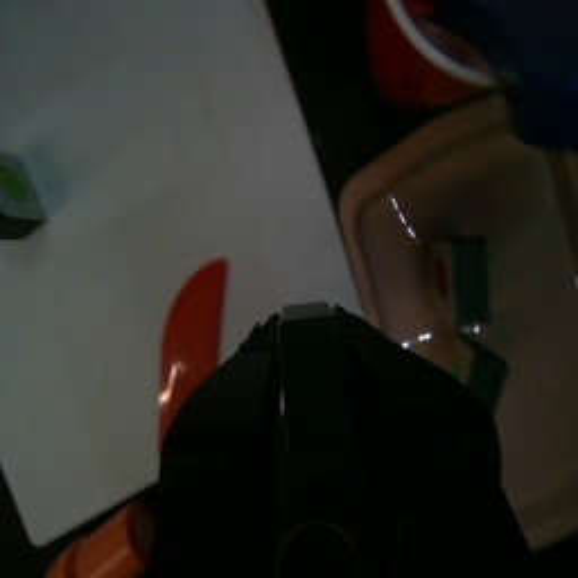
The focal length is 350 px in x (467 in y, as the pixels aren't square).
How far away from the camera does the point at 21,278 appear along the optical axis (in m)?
0.251

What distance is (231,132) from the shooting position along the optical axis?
0.782 feet

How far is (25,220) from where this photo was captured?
234 mm

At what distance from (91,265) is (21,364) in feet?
0.254

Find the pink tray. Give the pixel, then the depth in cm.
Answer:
[430,226], 23.5 cm

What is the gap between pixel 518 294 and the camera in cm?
23.4

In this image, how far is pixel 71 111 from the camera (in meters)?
0.243

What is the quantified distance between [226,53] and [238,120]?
1.36 inches

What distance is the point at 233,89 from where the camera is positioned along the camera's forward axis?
0.777 feet

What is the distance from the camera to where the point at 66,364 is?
252 millimetres

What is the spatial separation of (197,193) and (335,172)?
0.309 feet

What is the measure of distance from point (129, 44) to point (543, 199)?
28.7 cm

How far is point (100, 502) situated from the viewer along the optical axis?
10.08 inches

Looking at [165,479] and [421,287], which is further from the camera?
[421,287]

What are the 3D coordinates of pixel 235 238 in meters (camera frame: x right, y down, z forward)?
(-0.038, -0.026, 0.242)

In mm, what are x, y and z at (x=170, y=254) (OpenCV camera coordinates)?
(-84, -19, 245)

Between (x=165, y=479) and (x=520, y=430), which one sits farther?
(x=520, y=430)
